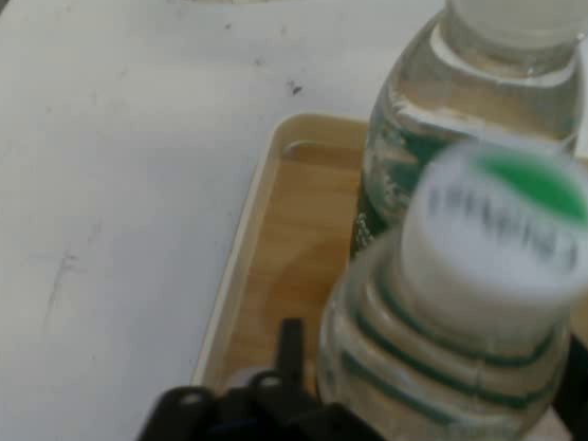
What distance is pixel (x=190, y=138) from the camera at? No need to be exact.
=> 34 cm
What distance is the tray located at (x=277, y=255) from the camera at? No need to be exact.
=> 31 cm
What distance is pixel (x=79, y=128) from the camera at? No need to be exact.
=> 35 cm
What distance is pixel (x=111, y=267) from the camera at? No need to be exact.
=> 31 cm
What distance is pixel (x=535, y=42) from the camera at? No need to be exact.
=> 14 cm
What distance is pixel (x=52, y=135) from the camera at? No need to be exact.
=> 35 cm
